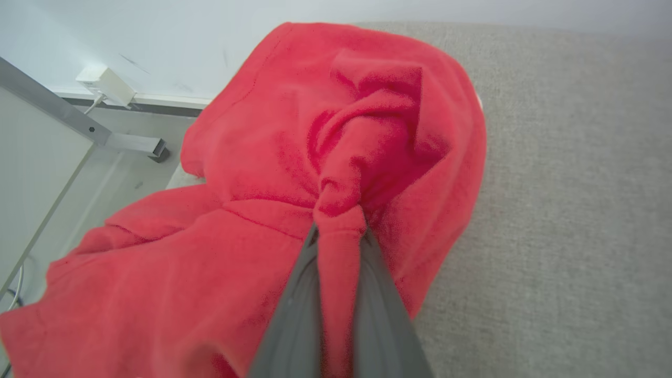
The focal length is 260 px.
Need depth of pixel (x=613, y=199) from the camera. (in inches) roughly 4.2 inches
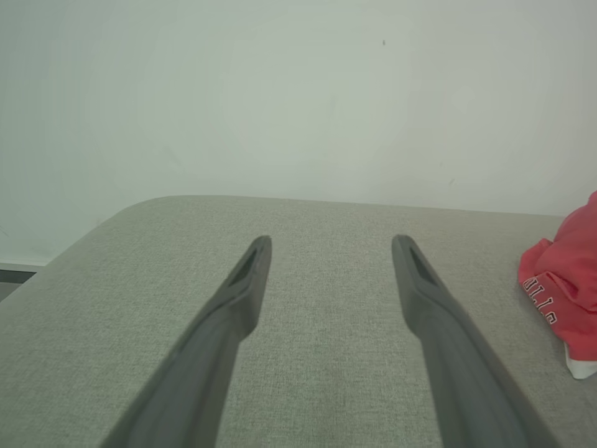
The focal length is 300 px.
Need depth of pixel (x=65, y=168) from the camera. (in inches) roughly 26.3 inches
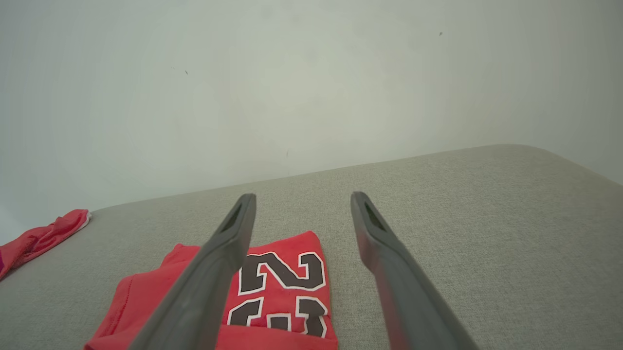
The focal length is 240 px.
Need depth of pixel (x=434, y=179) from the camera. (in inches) roughly 13.9 inches
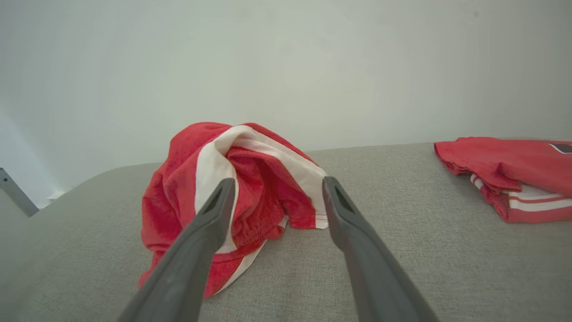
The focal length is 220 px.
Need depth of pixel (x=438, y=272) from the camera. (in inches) roughly 7.2 inches
